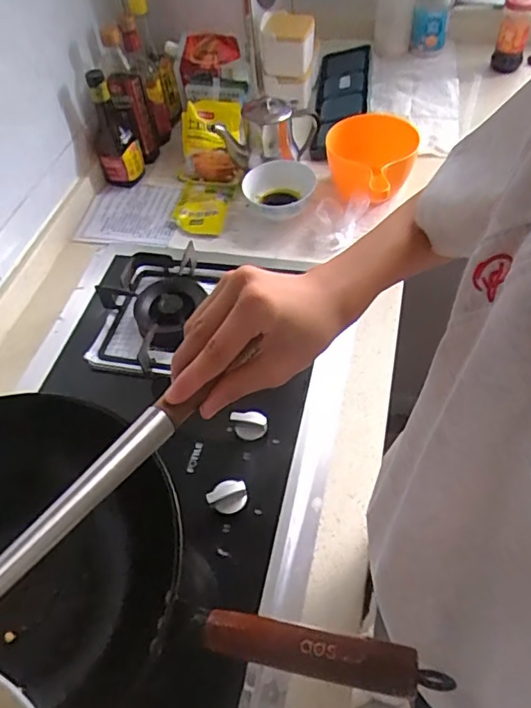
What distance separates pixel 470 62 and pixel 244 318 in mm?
1300

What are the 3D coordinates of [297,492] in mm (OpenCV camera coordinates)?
(38, 165, 658)

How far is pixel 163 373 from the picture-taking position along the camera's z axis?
76.4 centimetres

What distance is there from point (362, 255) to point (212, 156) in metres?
0.689

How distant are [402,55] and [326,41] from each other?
0.635 ft

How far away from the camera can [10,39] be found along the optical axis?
0.829m

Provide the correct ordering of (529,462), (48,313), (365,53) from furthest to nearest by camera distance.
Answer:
1. (365,53)
2. (48,313)
3. (529,462)

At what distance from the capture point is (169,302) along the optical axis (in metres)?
0.798

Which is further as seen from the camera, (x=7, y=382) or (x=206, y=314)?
(x=7, y=382)

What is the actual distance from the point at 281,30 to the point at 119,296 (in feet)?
2.051

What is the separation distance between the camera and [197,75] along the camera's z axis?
1.009 metres

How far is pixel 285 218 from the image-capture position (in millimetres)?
916

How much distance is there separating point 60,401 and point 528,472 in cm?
43.5

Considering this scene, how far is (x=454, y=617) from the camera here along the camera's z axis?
1.298ft

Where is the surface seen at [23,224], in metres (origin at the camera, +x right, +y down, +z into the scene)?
(-0.399, -0.214, 0.904)

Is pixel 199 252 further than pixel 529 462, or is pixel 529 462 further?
pixel 199 252

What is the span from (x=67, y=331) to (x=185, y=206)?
308mm

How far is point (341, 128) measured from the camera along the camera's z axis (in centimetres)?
95.9

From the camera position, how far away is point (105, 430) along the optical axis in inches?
22.74

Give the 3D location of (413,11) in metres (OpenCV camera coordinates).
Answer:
(0.334, -0.775, 1.247)

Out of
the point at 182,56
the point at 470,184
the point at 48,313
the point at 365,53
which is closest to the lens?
the point at 470,184

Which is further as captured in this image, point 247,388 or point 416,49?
point 416,49

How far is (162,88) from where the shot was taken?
1.089 metres
